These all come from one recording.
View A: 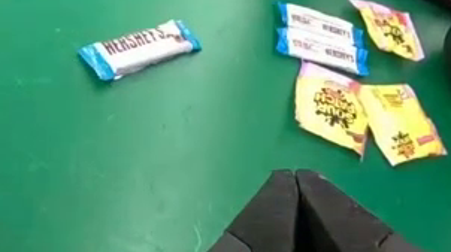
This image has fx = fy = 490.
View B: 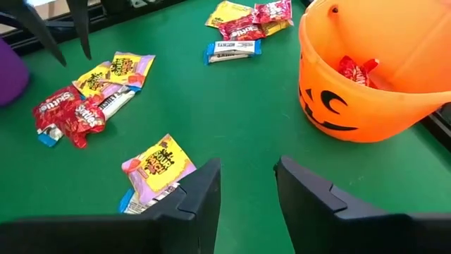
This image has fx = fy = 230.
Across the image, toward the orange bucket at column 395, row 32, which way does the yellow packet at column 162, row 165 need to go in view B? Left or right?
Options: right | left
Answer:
right
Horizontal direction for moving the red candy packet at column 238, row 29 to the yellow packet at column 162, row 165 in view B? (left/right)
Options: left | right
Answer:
left
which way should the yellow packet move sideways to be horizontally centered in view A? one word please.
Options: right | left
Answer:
left
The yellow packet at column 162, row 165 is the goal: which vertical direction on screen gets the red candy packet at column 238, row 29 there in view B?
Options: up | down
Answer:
down
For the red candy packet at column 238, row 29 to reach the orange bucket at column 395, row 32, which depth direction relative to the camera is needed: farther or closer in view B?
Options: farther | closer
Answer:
closer
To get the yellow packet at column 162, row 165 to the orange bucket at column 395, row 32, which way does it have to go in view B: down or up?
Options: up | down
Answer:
up
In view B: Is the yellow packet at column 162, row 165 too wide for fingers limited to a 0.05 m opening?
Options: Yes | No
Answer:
Yes
